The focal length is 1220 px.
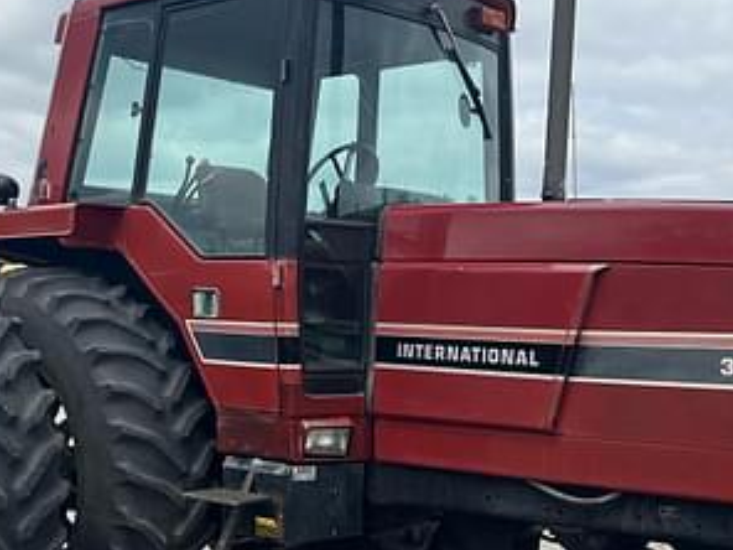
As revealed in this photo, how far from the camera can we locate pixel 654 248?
11.6 ft

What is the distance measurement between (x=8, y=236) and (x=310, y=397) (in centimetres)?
163

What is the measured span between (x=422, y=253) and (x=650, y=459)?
3.46ft

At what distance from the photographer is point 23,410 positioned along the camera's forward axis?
13.3ft

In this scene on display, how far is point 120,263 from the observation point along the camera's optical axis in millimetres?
4918

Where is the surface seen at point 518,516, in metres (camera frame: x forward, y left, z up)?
(4.00, -0.51, -0.80)

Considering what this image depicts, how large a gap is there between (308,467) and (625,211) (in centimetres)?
142

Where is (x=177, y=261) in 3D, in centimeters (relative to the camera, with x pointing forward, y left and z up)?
(450, 70, 5)

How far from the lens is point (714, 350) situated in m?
3.45

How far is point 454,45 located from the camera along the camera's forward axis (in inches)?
185

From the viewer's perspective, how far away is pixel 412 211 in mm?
4192

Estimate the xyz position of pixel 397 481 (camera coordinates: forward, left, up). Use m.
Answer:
(4.29, -0.11, -0.74)

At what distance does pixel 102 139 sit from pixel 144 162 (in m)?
0.32

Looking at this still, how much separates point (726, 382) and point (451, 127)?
1.80 m

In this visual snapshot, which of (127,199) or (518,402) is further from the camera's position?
(127,199)

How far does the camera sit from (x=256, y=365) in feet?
13.8

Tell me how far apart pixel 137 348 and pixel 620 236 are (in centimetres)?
180

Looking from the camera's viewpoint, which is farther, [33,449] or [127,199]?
[127,199]

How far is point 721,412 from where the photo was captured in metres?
3.44

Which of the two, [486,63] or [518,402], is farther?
[486,63]

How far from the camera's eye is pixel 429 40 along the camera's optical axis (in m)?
4.70
